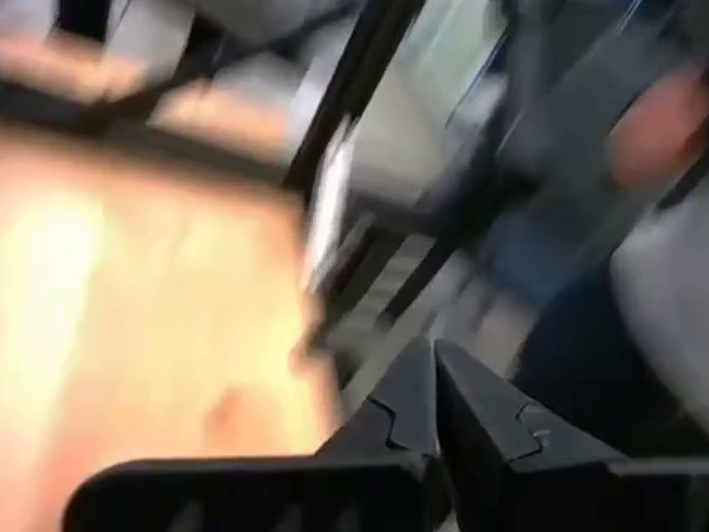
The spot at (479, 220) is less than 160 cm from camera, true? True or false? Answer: True.
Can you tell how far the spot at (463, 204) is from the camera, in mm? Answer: 640 mm.
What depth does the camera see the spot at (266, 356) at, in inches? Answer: 15.2 in.
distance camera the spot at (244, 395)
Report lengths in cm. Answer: 35.4 cm.
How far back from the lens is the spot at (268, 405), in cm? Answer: 35.6 cm.
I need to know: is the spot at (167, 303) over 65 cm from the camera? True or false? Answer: False.
